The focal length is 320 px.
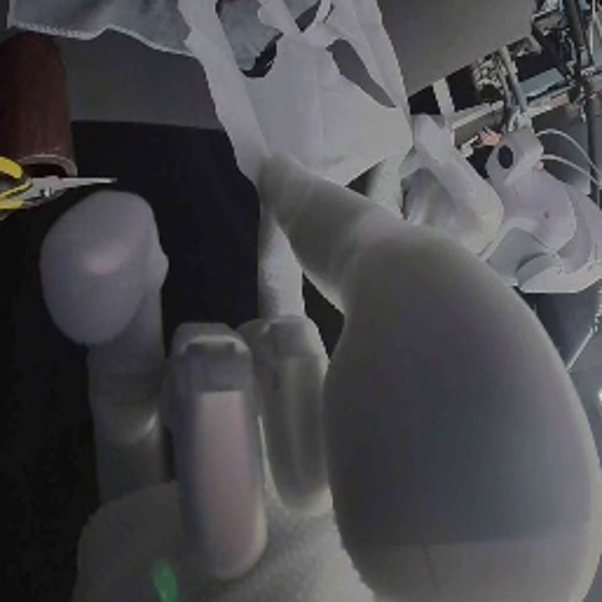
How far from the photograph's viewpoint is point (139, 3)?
22.7 cm

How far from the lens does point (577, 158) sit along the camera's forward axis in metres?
0.874

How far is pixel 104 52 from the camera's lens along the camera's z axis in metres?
0.262

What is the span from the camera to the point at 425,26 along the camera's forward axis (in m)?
0.414

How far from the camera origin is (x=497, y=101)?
1195mm

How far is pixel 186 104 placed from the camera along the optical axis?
41.6 cm

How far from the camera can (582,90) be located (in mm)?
506

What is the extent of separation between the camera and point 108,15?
0.710ft

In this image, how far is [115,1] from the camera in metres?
0.209
